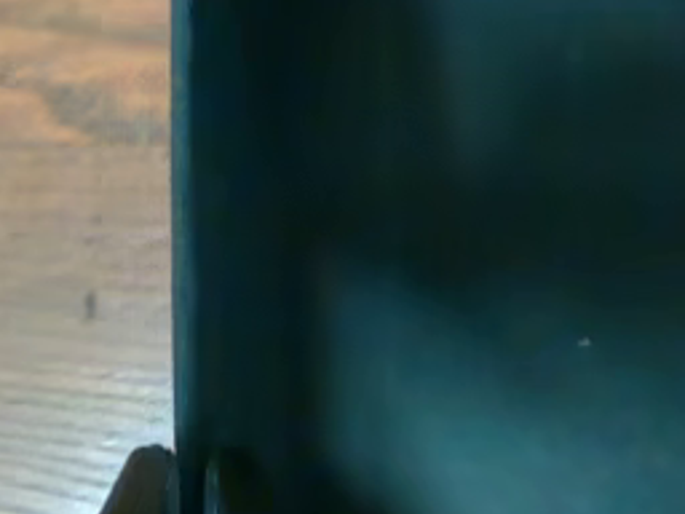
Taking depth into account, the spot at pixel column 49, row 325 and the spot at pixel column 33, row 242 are 1.9 cm apart.
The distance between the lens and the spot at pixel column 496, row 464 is 16.7 cm.
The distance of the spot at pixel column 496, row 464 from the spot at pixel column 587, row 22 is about 8.2 cm.
